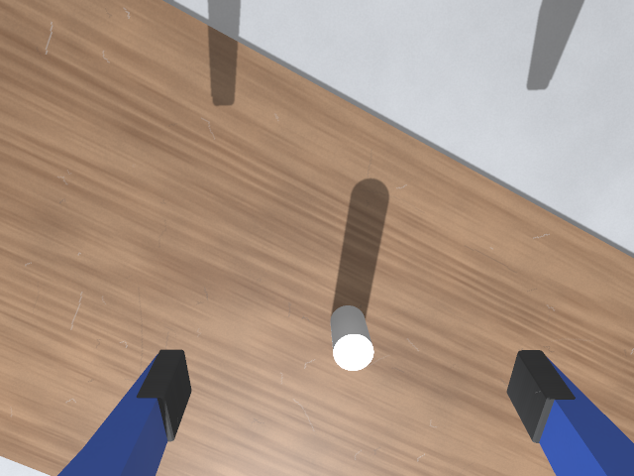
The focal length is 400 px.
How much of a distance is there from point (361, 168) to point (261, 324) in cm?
8.2

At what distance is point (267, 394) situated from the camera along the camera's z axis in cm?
19.1

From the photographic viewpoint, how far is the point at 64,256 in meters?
0.17

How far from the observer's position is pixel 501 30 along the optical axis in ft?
0.51

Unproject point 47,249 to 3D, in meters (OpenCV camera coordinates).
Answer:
(-0.116, 0.005, 0.174)

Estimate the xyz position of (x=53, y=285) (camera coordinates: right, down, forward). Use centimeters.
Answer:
(-11.5, 2.1, 17.8)

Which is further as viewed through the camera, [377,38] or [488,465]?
[488,465]

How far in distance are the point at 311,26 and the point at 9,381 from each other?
0.21 meters

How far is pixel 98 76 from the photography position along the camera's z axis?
0.517ft

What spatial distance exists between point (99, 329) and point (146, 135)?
9.0 centimetres

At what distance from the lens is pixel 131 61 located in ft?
0.51

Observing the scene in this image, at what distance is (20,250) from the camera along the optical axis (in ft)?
0.57

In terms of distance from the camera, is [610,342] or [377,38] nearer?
[377,38]

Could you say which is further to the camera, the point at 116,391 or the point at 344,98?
the point at 116,391

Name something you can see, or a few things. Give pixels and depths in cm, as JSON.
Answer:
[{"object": "cap", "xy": [351, 338], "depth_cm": 15.4}]

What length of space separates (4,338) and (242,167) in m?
0.14

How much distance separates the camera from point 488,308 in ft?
0.60

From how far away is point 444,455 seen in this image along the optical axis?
200 millimetres
